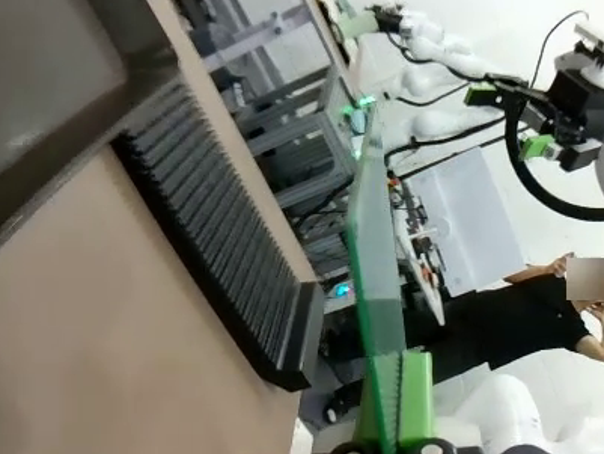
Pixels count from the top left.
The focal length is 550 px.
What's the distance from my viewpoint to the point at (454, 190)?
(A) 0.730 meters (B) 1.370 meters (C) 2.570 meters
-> (C) 2.570 meters
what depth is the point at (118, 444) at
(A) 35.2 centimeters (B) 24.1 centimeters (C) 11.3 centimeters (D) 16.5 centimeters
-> (A) 35.2 centimeters
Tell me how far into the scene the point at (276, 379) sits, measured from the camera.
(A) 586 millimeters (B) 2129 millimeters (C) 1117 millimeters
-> (A) 586 millimeters
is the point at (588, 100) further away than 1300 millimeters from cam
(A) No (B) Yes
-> (A) No
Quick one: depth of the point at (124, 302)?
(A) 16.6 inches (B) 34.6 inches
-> (A) 16.6 inches
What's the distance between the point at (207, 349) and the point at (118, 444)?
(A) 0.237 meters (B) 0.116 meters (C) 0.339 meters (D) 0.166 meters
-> (D) 0.166 meters
